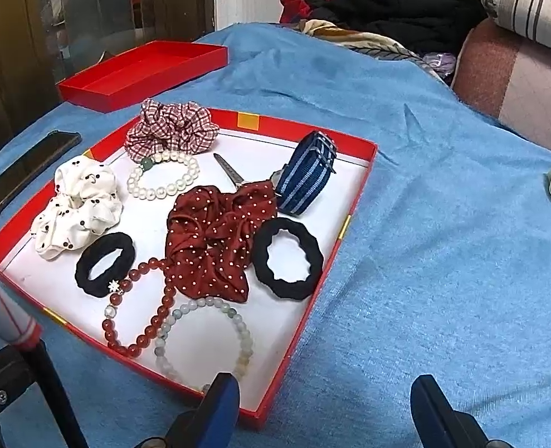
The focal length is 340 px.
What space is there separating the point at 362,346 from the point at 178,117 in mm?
259

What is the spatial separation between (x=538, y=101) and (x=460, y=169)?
0.983ft

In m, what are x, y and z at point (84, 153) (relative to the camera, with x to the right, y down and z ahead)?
(-0.191, -0.078, 0.301)

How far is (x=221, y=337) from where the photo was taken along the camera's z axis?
18.9 cm

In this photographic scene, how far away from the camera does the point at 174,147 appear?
12.64 inches

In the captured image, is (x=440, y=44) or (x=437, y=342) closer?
(x=437, y=342)

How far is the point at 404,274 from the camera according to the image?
0.750 ft

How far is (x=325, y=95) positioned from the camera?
1.460 ft

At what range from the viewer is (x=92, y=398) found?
0.527 feet

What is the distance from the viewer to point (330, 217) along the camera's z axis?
0.265 m

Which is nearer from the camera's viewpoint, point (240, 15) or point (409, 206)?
point (409, 206)

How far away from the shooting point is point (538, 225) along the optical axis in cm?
27.1

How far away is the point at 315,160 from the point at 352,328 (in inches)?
4.59

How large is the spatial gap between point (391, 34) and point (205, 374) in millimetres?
679

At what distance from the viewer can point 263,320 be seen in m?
0.198

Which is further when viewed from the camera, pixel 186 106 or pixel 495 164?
pixel 495 164

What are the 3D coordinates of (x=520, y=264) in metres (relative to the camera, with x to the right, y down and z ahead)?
(0.206, 0.026, 0.236)

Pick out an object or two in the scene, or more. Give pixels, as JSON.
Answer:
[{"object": "box", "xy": [257, 387]}]
